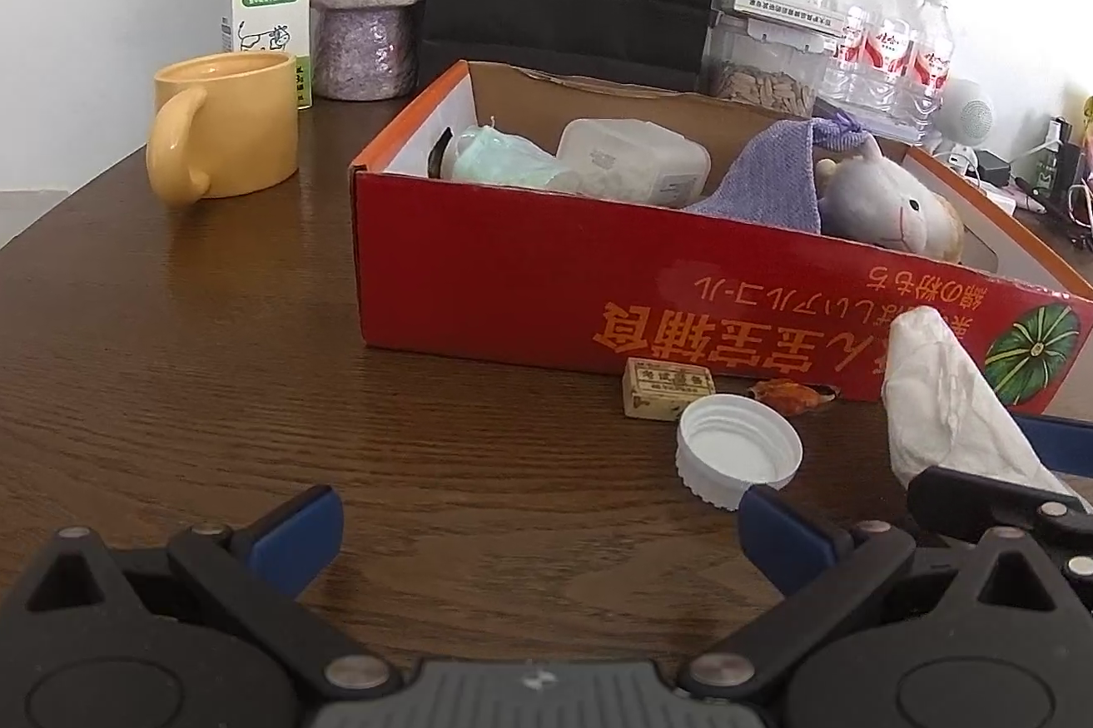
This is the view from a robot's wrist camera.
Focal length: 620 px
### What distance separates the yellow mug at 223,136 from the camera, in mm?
Close to 314 mm.

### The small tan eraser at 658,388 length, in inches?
Approximately 1.2 in.

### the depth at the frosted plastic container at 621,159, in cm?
It's 32.1 cm away.

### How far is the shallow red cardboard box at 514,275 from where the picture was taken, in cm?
I'd estimate 20.7 cm.

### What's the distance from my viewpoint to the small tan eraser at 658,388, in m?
The small tan eraser at 658,388 sits about 0.211 m away.

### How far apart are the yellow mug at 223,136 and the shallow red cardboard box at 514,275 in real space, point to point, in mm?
Straight line: 227 mm.

